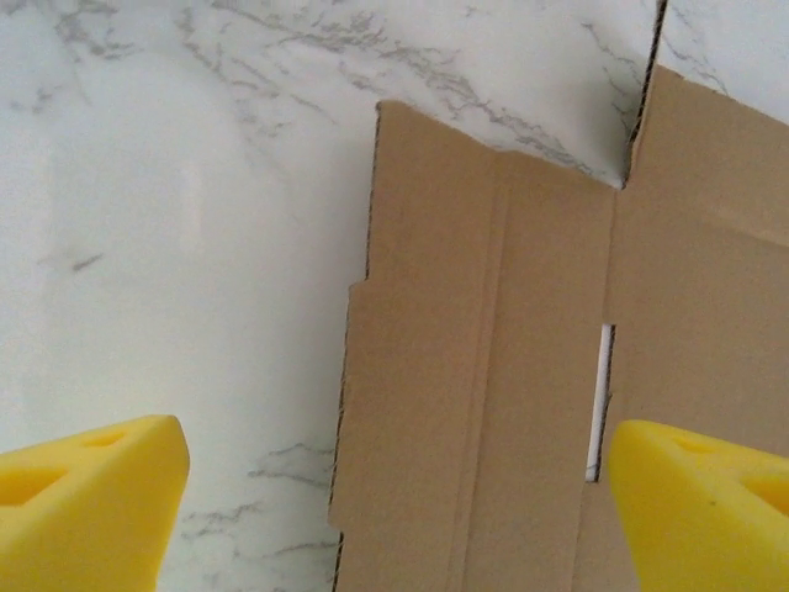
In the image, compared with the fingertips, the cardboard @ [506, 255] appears higher.
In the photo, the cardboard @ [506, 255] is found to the right of the gripper.
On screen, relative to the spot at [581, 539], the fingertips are higher.
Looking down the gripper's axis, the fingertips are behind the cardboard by 8 cm.
